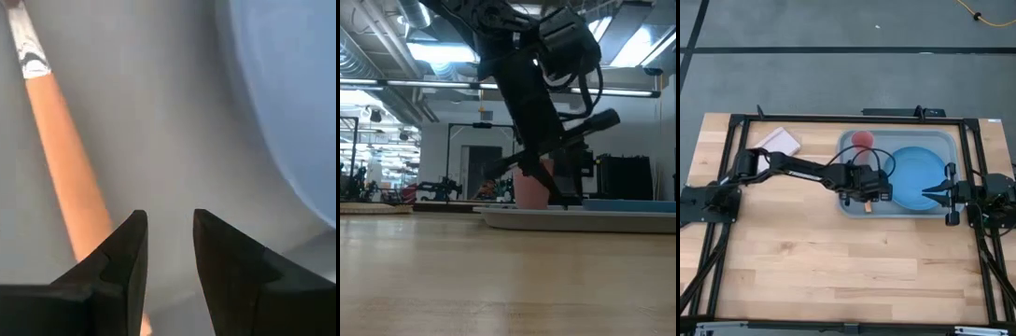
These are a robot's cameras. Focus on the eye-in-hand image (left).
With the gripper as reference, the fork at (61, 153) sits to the left.
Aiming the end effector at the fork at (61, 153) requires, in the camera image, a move up.
